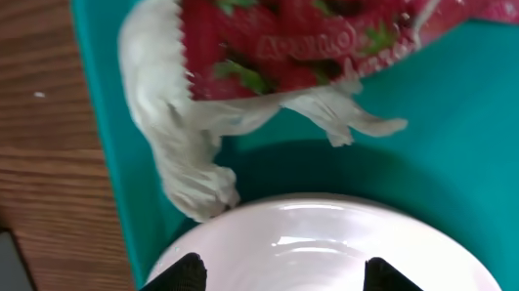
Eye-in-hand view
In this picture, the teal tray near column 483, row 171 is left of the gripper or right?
right
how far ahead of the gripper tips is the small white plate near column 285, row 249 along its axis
5.0 centimeters
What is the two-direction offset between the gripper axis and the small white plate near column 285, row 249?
0.1 centimeters right, 3.7 centimeters down
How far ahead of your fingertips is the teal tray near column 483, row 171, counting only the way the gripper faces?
5.2 centimeters
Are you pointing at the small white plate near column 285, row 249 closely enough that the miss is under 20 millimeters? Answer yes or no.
no
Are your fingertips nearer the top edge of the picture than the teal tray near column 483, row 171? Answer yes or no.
no
